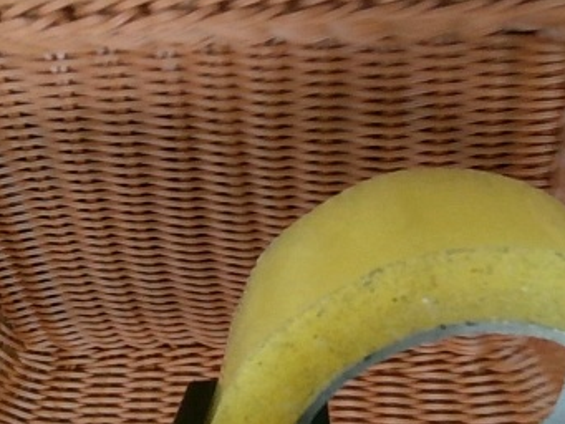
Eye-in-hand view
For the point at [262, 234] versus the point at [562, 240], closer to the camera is the point at [562, 240].
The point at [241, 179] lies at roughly 297 mm from the camera.
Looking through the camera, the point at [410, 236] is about 120 mm away.
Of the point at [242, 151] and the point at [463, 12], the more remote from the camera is the point at [242, 151].
